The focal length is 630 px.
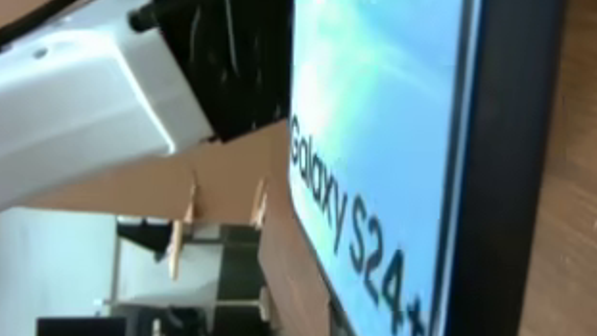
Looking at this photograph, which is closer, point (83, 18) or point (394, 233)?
point (394, 233)

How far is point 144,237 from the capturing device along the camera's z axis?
4.109 m

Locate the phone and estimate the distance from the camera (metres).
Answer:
(379, 108), 0.067 metres

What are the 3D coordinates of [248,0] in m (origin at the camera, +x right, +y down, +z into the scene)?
(-0.016, -0.056, 0.213)

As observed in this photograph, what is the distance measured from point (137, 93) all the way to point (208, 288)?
13.442ft

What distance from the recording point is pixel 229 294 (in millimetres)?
4221

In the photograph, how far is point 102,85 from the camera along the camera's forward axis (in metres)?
0.233

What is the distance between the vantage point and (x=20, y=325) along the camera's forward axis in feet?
13.809

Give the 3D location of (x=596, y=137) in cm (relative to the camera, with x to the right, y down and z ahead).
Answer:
(13.9, -1.4, 27.5)

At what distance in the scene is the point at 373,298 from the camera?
0.069 meters

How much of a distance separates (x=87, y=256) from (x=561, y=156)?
4.173 meters

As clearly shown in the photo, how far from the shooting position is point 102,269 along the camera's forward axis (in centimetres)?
419.6

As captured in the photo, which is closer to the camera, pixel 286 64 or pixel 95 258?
pixel 286 64

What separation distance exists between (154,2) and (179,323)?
13.207 feet

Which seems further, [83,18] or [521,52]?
[83,18]

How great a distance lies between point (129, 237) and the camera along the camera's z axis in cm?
407.7

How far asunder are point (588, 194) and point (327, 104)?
0.230 metres

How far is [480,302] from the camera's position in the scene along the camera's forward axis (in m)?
0.051
